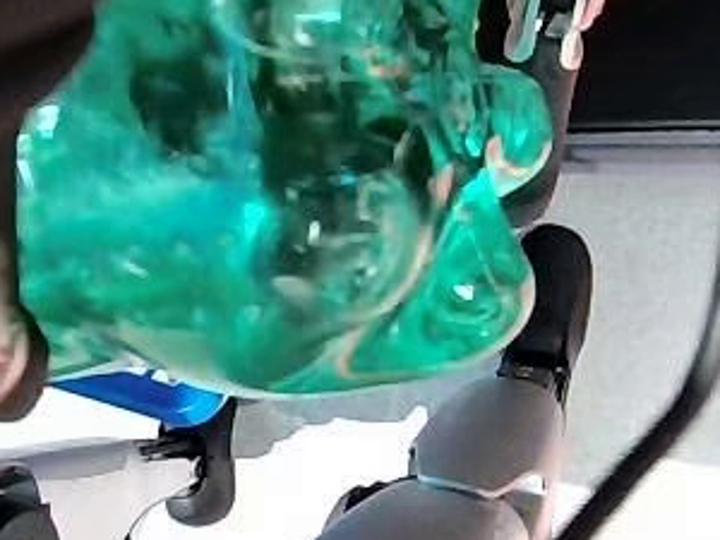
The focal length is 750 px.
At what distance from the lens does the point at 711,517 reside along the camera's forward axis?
2.200ft

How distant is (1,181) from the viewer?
75 mm

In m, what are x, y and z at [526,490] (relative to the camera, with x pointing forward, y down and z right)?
(0.377, 0.106, 0.080)

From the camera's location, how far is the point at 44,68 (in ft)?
0.21

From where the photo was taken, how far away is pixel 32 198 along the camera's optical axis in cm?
10.6

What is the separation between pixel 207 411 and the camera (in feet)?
1.82

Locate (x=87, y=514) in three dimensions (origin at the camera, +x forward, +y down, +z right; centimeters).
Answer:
(52.1, 17.0, -19.0)

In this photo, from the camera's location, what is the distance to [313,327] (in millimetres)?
103

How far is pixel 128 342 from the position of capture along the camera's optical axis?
0.354 feet

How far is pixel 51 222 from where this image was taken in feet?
0.35

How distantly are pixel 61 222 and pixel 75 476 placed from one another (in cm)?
46.6

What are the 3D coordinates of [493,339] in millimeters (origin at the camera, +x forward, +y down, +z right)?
(136, 12, 23)

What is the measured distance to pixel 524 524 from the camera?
35.5cm
